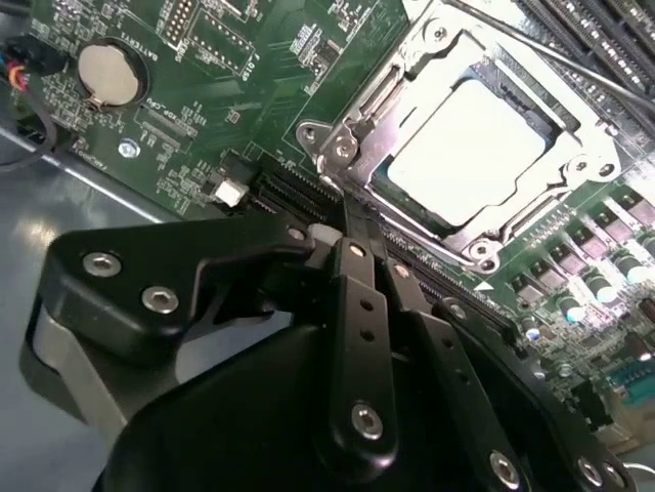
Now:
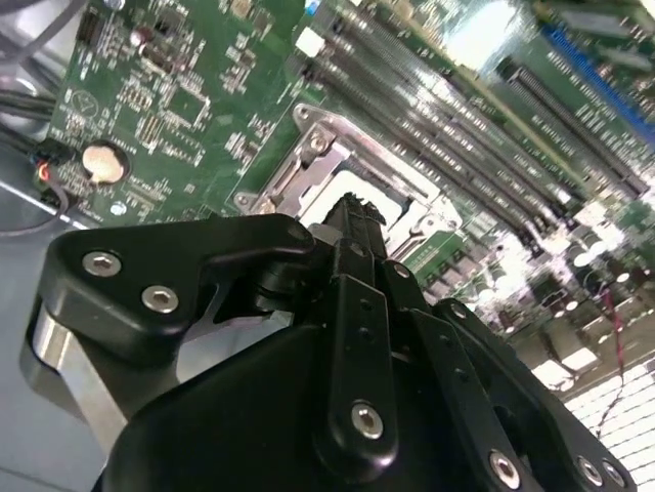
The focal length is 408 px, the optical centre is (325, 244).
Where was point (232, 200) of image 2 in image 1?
[294, 134]
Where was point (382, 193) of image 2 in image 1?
[520, 118]
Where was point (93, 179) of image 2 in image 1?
[94, 99]
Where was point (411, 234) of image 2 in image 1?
[549, 185]
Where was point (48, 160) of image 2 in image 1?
[25, 61]
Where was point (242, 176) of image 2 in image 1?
[311, 96]
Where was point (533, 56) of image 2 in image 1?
out of view
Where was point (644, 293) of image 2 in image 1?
out of view
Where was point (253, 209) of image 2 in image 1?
[323, 147]
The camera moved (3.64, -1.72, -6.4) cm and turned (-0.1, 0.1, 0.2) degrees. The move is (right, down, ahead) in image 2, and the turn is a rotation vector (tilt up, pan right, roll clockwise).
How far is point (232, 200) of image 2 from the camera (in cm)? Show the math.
In image 1: (294, 134)
Lens distortion: small
With the camera's turn undone = (294, 134) rotated by (0.1, -0.1, -0.2) degrees = (293, 133)
Parallax in y = 133 - 200 = -67 px
Pixels from centre = 133 - 244 = -111 px
Depth = (focal length * move down - pixels from centre * move ahead) / parallax = (408 * (-1.72) - (-111) * (-6.4)) / (-67) = (-701.76 - 710.4) / (-67) = -1412.16 / (-67) = 21.1 cm
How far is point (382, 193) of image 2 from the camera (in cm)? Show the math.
In image 1: (520, 118)
Lens distortion: small
With the camera's turn undone = (520, 118) rotated by (0.1, -0.1, -0.2) degrees = (519, 117)
Parallax in x = 519 - 382 = 137 px
Pixels from centre = 519 - 325 = 194 px
Depth = (focal length * move right - pixels from centre * move ahead) / parallax = (408 * 3.64 - 194 * (-6.4)) / 137 = (1485.12 - (-1241.6)) / 137 = 2726.72 / 137 = 19.9 cm
